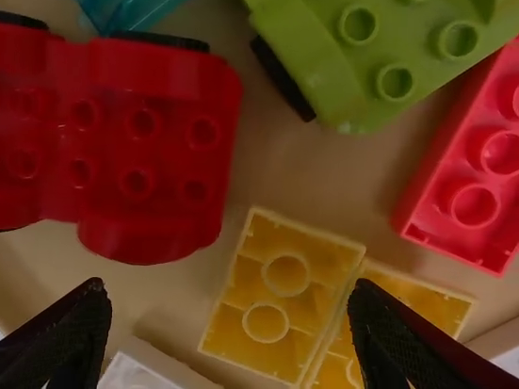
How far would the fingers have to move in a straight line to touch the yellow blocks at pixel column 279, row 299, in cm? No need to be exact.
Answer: Roughly 2 cm
